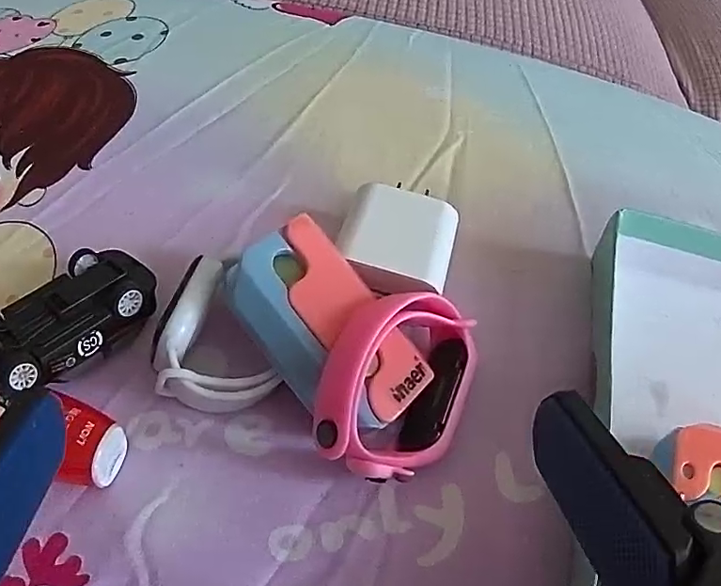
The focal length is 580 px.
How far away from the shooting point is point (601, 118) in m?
0.305

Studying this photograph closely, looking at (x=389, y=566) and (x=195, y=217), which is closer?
(x=389, y=566)

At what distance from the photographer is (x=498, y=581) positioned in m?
0.163

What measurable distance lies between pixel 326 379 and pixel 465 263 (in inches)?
3.76

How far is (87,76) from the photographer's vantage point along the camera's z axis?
277 millimetres

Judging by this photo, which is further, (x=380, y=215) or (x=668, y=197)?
(x=668, y=197)

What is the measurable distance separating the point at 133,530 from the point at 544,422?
4.91 inches

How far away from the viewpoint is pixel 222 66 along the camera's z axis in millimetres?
294

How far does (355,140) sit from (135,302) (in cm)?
13.6

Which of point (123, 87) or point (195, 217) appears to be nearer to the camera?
point (195, 217)

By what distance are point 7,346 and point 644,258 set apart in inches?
9.67

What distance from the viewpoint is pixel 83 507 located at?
0.160m

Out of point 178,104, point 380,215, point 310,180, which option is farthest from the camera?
point 178,104

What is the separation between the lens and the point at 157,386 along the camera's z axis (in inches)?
6.87

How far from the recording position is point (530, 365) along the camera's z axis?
0.209m

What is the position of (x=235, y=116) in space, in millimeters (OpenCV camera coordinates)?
(-61, -86, 269)

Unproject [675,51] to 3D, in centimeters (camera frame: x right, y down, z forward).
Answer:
(31.7, -22.4, 47.1)

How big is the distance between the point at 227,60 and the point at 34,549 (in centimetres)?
26.3

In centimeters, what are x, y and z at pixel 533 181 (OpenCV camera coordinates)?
(8.4, -5.2, 26.5)

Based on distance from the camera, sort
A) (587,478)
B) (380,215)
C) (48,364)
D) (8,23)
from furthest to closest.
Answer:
(8,23) > (380,215) > (48,364) > (587,478)

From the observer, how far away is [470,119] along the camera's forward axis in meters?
0.287

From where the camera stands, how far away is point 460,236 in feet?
0.792

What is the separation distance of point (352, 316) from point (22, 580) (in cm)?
13.5
